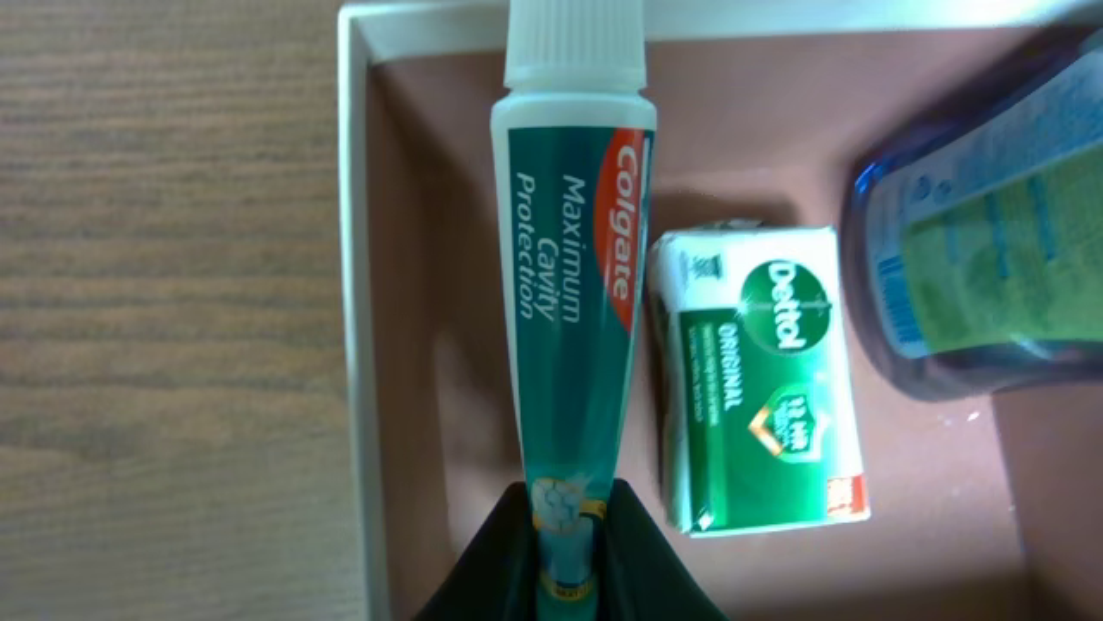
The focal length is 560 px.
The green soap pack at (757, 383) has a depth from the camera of 154 millimetres.
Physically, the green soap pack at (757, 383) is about 85 millimetres in length.
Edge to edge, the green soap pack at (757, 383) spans 53 millimetres.
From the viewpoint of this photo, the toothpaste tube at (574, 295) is 70 millimetres away.
